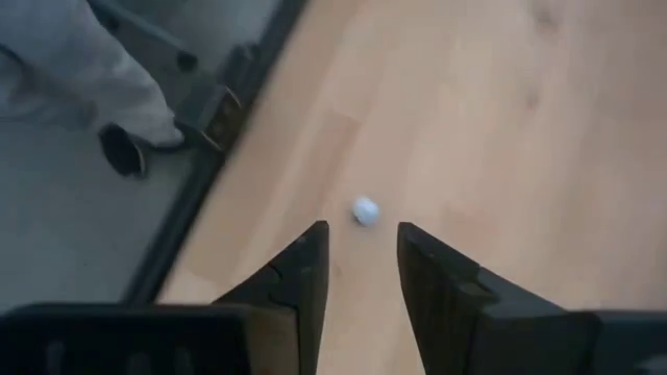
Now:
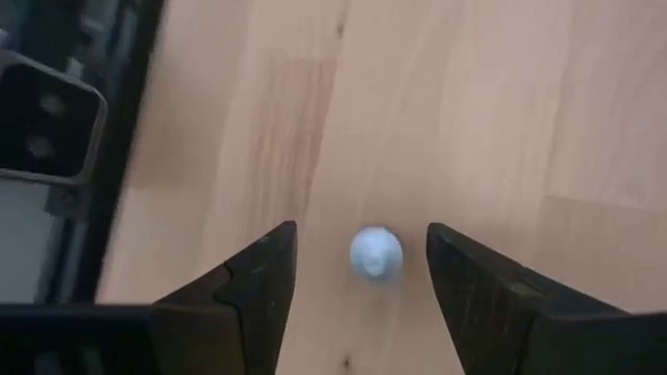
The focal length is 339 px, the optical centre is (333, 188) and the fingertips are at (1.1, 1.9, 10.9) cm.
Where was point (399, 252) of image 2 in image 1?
[377, 214]
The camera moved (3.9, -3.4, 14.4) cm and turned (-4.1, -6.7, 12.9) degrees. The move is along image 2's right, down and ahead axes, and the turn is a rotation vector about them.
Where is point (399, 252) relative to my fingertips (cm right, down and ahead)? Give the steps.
Match in image 1: (377, 214)
Lens distortion: small
With the camera's turn undone = (377, 214) rotated by (4.1, 6.7, -12.9) degrees = (420, 175)
Shift in y = 175 - 252 = -77 px
Pixels from centre = 175 - 188 = -13 px
Depth = (focal length * move down - pixels from centre * move ahead) / shift = (339 * (-3.4) - (-13) * 14.4) / (-77) = (-1152.6 - (-187.2)) / (-77) = -965.4 / (-77) = 12.5 cm
Right of the camera = (x - centre x) * depth / focal length = (399 - 333) * 12.5 / 339 = 2.4 cm
Down from the camera = (y - centre y) * depth / focal length = (252 - 188) * 12.5 / 339 = 2.4 cm
From the fingertips = (right, down, depth) - fingertips = (2.4, 2.4, 12.5) - (1.1, 1.9, 10.9) = (1.3, 0.5, 1.6) cm
Would closing now pinch that exact spot? maybe
